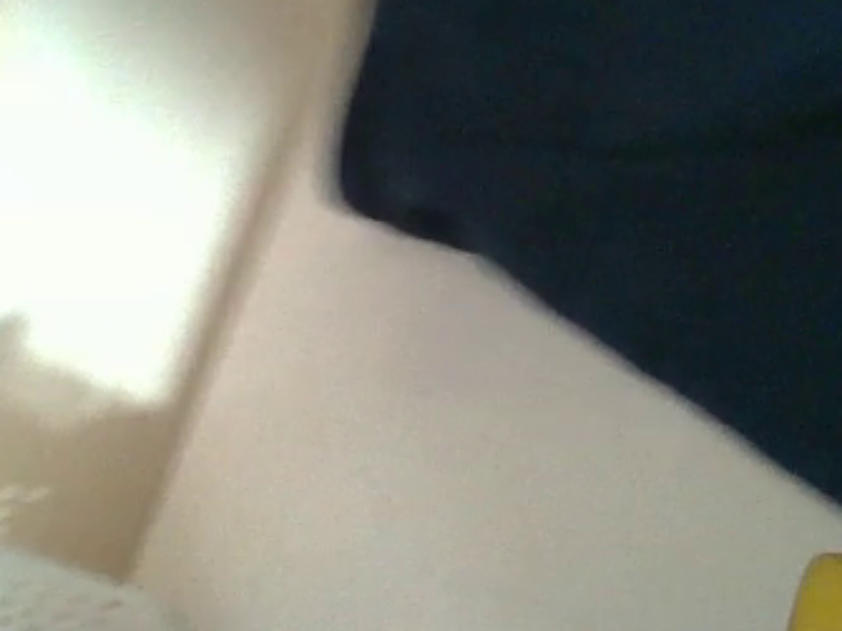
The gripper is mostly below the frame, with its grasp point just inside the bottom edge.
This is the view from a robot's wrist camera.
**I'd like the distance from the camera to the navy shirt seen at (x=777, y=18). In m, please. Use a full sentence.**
The picture puts the navy shirt seen at (x=777, y=18) at a depth of 0.216 metres.

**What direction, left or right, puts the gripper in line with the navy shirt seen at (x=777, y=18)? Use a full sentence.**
To line up with the navy shirt seen at (x=777, y=18), the gripper must shift right.

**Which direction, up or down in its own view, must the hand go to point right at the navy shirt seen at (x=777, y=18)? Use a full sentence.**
From the wrist cam's viewpoint, getting the tool on the navy shirt seen at (x=777, y=18) means going up.

